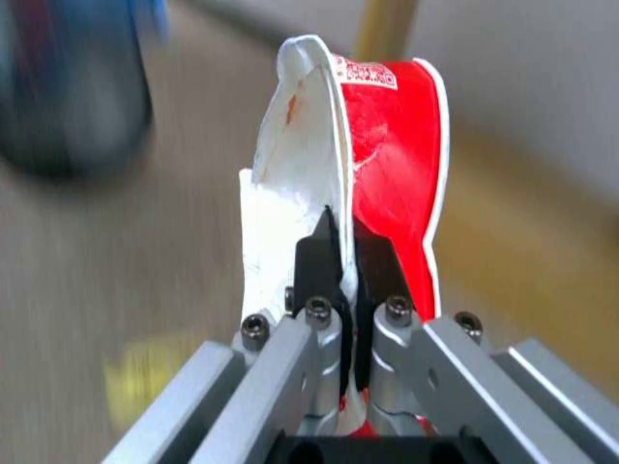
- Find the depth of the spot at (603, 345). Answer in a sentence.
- The spot at (603, 345) has a depth from the camera of 18.5in.
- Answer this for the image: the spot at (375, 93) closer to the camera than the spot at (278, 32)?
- Yes
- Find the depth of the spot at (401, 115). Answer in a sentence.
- The spot at (401, 115) appears at a camera distance of 6.4in.
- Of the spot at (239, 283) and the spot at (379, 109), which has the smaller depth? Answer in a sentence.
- Of the spot at (239, 283) and the spot at (379, 109), the camera is closer to the spot at (379, 109).
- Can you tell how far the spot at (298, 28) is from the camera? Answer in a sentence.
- Seen from the camera, the spot at (298, 28) lies at a depth of 40.1in.
